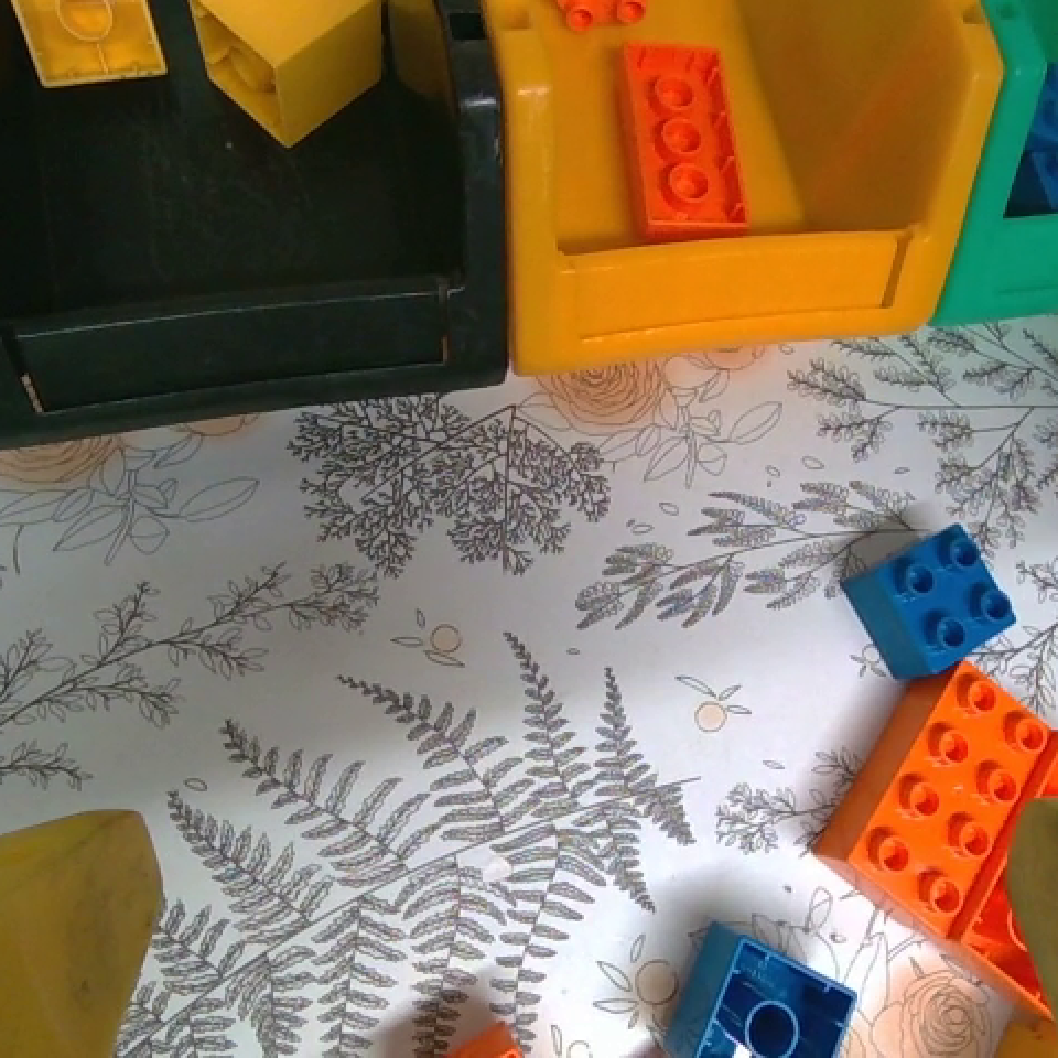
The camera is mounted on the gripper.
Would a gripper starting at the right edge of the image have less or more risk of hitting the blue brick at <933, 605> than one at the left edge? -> more
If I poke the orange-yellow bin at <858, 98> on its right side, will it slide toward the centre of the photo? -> yes
